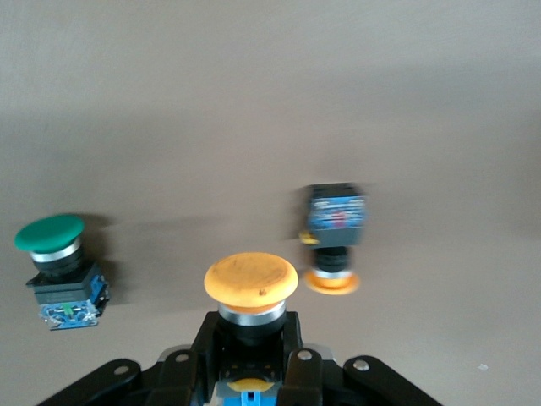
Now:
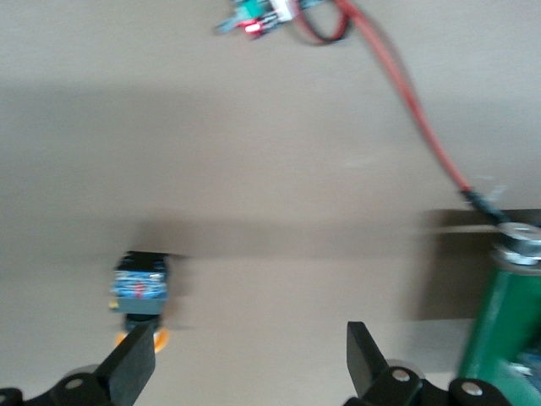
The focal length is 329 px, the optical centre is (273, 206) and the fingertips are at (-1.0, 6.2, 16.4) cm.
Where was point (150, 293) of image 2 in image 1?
[351, 221]
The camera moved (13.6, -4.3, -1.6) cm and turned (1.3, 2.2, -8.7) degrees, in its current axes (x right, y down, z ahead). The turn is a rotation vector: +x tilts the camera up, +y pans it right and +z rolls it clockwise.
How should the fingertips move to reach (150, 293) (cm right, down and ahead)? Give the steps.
Same point in image 1: (351, 221)
Lens distortion: small
Without the rotation = (351, 221) rotated by (-1.3, -2.2, 8.7) degrees = (334, 239)
Parallax in x = 334 - 150 = 184 px
Pixels from centre = 334 - 273 = 61 px
Depth = (focal length × move right - pixels from centre × move ahead) / parallax = (329 × 13.6 - 61 × (-1.6)) / 184 = (4474.4 - (-97.6)) / 184 = 4572 / 184 = 24.8 cm
Right of the camera = (x - centre x) × depth / focal length = (150 - 273) × 24.8 / 329 = -9.3 cm
Down from the camera = (y - centre y) × depth / focal length = (293 - 206) × 24.8 / 329 = 6.6 cm
Offset = (right, down, depth) - fingertips = (-9.3, 6.6, 24.8) - (-1.0, 6.2, 16.4) = (-8.3, 0.4, 8.4) cm
Between the fingers? no
